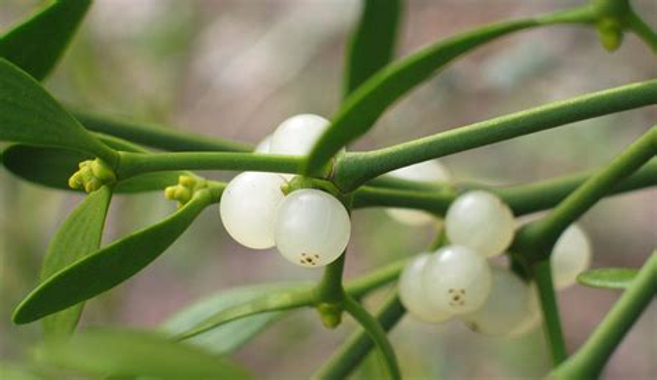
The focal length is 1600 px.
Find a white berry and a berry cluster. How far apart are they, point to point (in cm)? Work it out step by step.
White berry: pixel (312, 228), depth ≈ 17.6 cm
Berry cluster: pixel (477, 276), depth ≈ 20.9 cm
Difference across the image ≈ 2.2 cm
Depth difference = 20.9 - 17.6 = 3.3 cm
Total distance = sqrt(difference across the image^2 + depth difference^2) = sqrt(2.2^2 + 3.3^2) = 4.0 cm
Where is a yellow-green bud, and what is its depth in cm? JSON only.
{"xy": [92, 176], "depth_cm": 17.9}
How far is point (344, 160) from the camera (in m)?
0.18
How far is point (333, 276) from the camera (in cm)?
19.0
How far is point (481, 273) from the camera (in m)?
0.21
